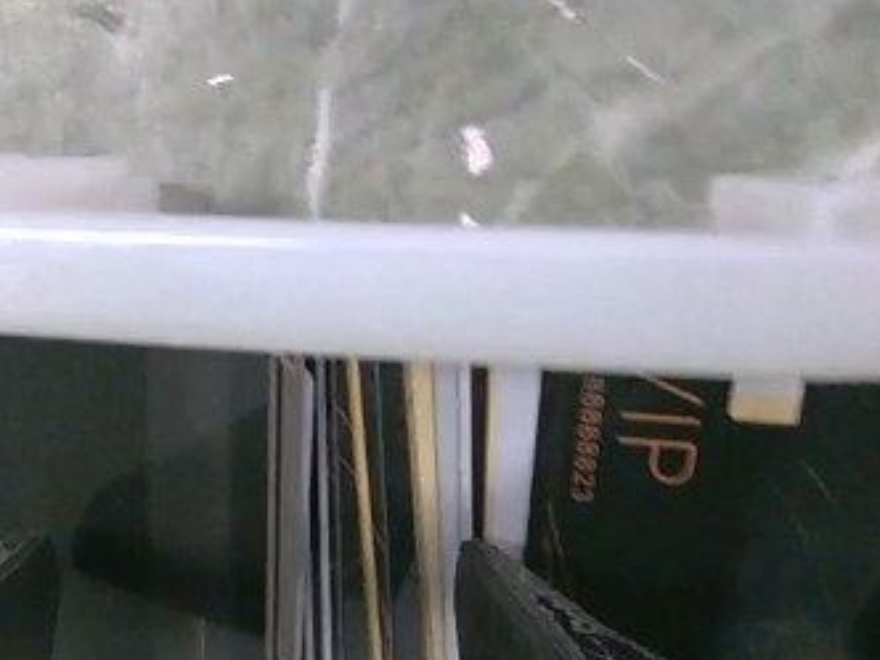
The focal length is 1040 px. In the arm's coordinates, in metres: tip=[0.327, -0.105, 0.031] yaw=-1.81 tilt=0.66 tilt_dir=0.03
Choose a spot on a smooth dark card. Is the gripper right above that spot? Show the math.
Smooth dark card: pixel (128, 454)
Where the gripper would land: (310, 560)
Offset right in the picture ≈ -0.026 m
Offset up in the picture ≈ 0.015 m
Picture right, in the arm's axes = (cos(yaw), sin(yaw)) = (cos(-1.81), sin(-1.81)) = (-0.237, -0.972)
Picture up, in the arm's axes = (-sin(yaw), cos(yaw)) = (0.972, -0.237)
Move = offset right * picture right + offset up * picture up = -0.026 * (-0.237, -0.972) + 0.015 * (0.972, -0.237) = (0.021, 0.022) m
Target = tip + move = (0.327, -0.105) + (0.021, 0.022) = (0.348, -0.083) m
Length of the move = sqrt(0.021^2 + 0.022^2) = 0.030 m
Lined up (within 0.02 m)? 0.030 >= 0.02, so no
